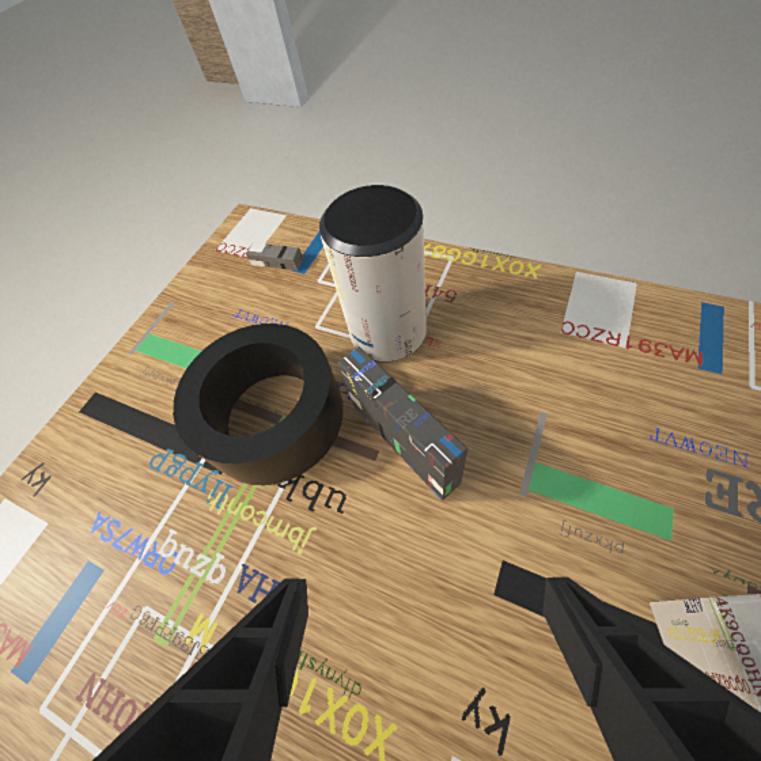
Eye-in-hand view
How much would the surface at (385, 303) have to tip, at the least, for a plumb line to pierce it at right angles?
90°.
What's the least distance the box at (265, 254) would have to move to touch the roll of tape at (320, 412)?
10.6 cm.
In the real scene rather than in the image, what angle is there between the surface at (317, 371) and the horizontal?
0°.
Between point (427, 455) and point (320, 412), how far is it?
8.0 cm.
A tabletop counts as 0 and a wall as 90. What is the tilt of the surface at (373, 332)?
90°.
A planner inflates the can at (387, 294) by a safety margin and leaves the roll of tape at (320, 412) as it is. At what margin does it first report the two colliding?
3.0 cm.
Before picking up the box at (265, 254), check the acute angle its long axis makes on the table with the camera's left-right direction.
16°.
